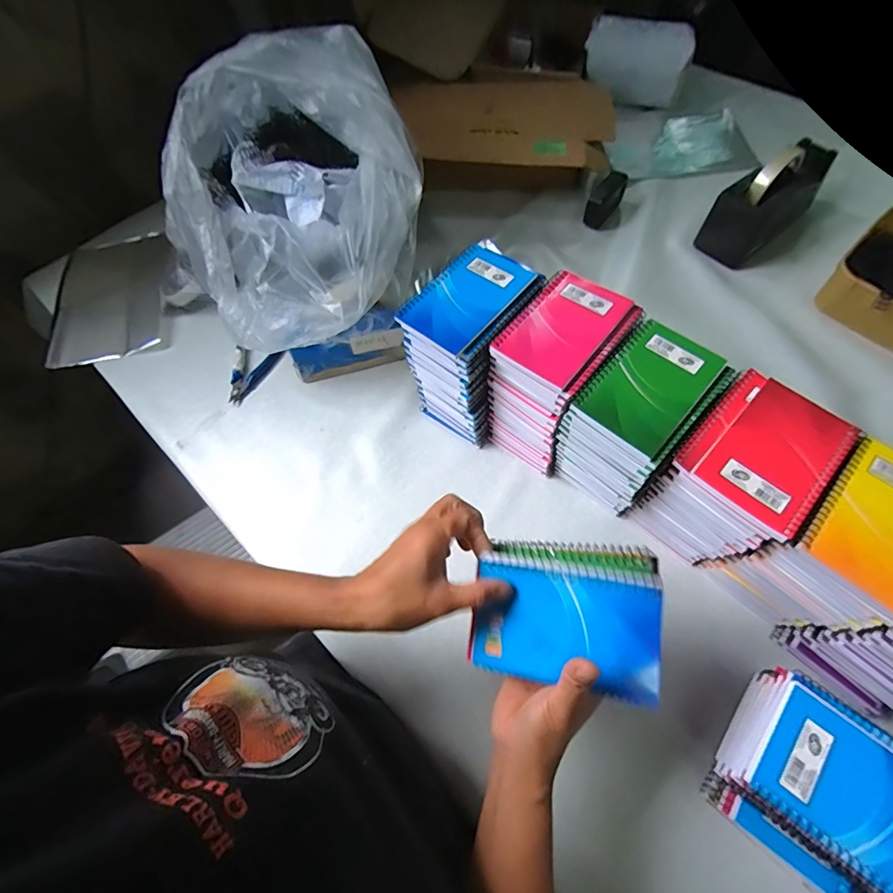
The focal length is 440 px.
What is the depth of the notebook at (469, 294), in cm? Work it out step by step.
Endpoints: (397, 319), (543, 277)
True span ≈ 15.5 cm
Apparent span = √((543 - 397)² + (319 - 277)²) = 152 px
Distance from the camera = focal length × true span / apparent span = 440 × 15.5 / 152 = 44.9 cm
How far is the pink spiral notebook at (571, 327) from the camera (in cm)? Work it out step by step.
Endpoints: (605, 287), (518, 376)
True span ≈ 12.1 cm
Apparent span = √((605 - 518)² + (376 - 287)²) = 124 px
Distance from the camera = focal length × true span / apparent span = 440 × 12.1 / 124 = 42.9 cm
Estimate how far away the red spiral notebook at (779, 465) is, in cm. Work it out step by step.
Endpoints: (712, 412), (824, 491)
True span ≈ 11.5 cm
Apparent span = √((824 - 712)² + (491 - 412)²) = 137 px
Distance from the camera = focal length × true span / apparent span = 440 × 11.5 / 137 = 36.9 cm
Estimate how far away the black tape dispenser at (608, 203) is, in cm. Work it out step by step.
Endpoints: (615, 170), (593, 229)
True span ≈ 10.3 cm
Apparent span = √((615 - 593)² + (229 - 170)²) = 63 px
Distance from the camera = focal length × true span / apparent span = 440 × 10.3 / 63 = 71.9 cm
